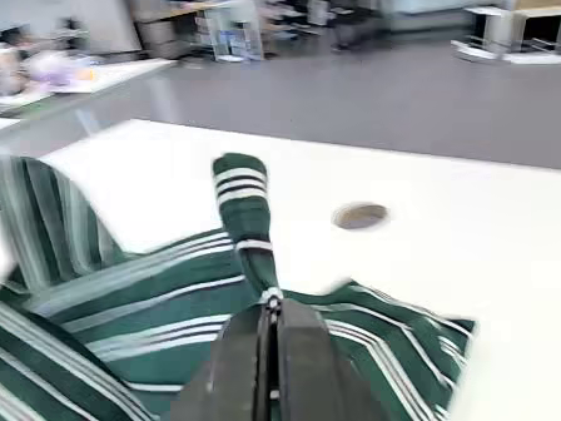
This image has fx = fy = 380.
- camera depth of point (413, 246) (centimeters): 34.8
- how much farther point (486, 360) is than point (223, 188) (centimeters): 10.9
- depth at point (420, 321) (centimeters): 26.4
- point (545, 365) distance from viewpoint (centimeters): 22.2
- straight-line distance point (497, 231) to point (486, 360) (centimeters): 14.6
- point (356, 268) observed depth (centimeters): 33.6
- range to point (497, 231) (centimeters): 34.0
